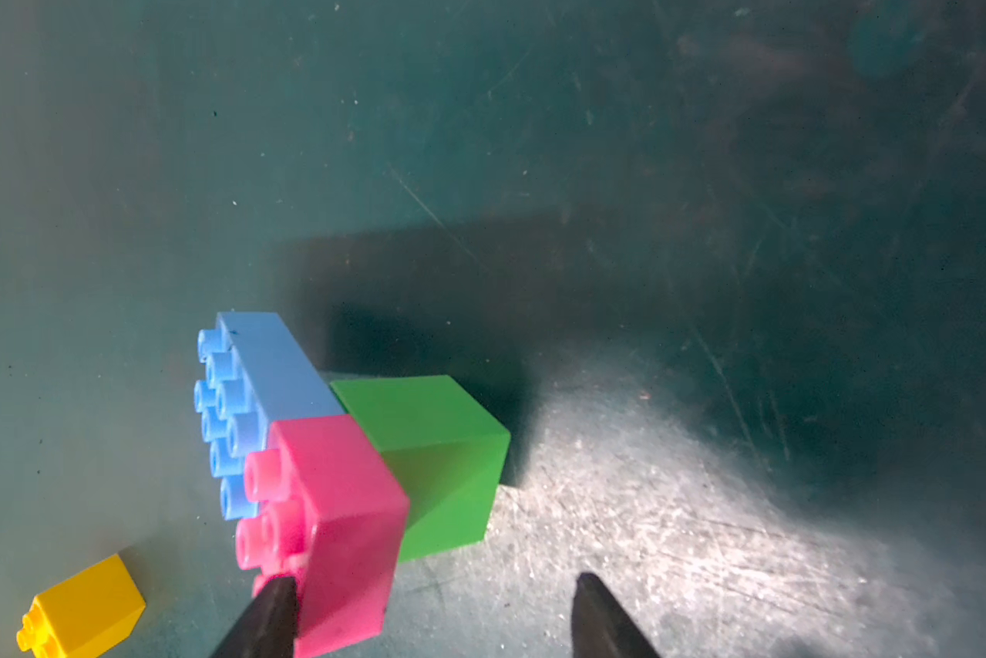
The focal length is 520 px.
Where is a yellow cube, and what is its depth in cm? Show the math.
Location: (82, 615)
Opposite edges: (58, 584), (98, 656)
Apparent size = sqrt((98 - 58)^2 + (656 - 584)^2) = 82 px
Real size: about 3.9 cm
Distance = focal length * real size / apparent size = 520 * 3.9 / 82 = 24.7 cm
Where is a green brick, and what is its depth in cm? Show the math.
Location: (442, 442)
Opposite edges: (407, 378), (472, 542)
Apparent size = sqrt((472 - 407)^2 + (542 - 378)^2) = 176 px
Real size: about 4.6 cm
Distance = focal length * real size / apparent size = 520 * 4.6 / 176 = 13.6 cm
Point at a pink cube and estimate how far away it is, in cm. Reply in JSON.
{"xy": [324, 535], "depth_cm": 8.8}
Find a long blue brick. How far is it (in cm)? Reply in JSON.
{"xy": [262, 384], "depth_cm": 11.9}
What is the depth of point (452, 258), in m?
0.154
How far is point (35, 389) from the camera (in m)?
0.307
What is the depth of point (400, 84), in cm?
15.8
